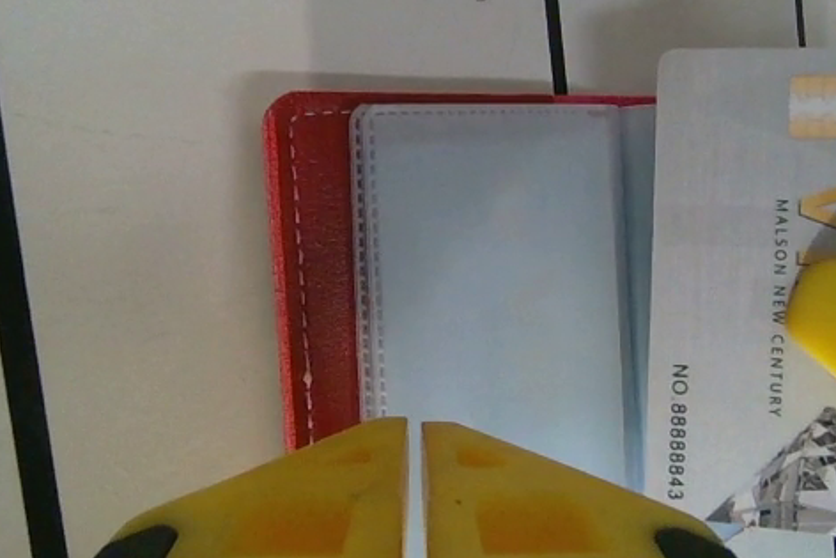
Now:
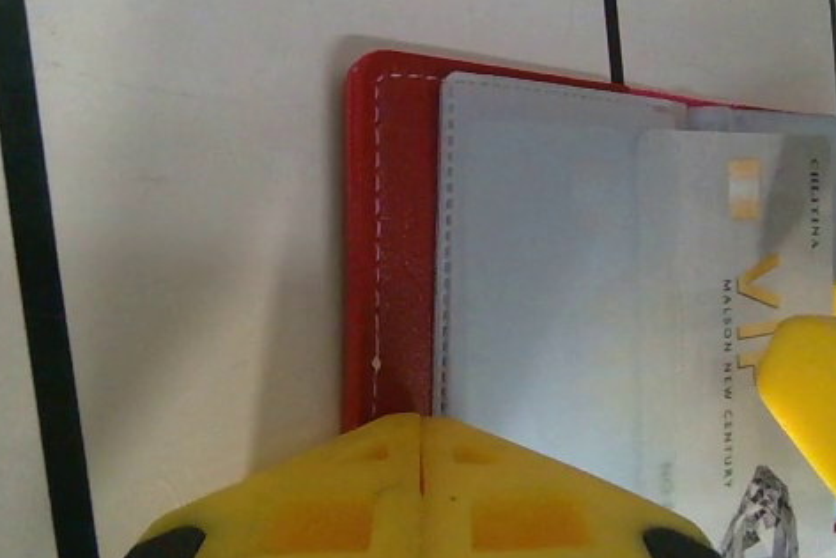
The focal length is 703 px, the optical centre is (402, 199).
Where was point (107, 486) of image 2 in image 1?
[70, 471]
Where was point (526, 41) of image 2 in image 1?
[466, 69]
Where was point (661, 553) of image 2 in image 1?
on the gripper
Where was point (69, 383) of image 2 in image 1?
[36, 385]
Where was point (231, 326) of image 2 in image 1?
[180, 335]
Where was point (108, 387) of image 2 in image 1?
[70, 387]
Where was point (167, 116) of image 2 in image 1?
[120, 154]
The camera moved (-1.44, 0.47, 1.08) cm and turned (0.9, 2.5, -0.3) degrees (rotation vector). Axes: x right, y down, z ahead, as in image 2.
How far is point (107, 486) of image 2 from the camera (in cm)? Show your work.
In image 1: (70, 471)
Lens distortion: small
With the camera's turn undone = (70, 471) rotated by (-0.9, -2.5, 0.3) degrees = (28, 488)
Parallax in x = 28 - 107 = -79 px
Pixels from centre = 28 - 402 = -374 px
Depth = (focal length · move right - pixels from centre · move ahead) / parallax = (703 · (-1.44) - (-374) · 1.08) / (-79) = (-1012.32 - (-403.92)) / (-79) = -608.4 / (-79) = 7.7 cm
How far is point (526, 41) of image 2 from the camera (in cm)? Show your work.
In image 1: (466, 69)
Lens distortion: small
With the camera's turn undone = (466, 69) rotated by (-0.9, -2.5, 0.3) degrees = (436, 81)
Parallax in x = 436 - 526 = -90 px
Pixels from centre = 436 - 402 = 34 px
Depth = (focal length · move right - pixels from centre · move ahead) / parallax = (703 · (-1.44) - 34 · 1.08) / (-90) = (-1012.32 - 36.72) / (-90) = -1049.04 / (-90) = 11.7 cm
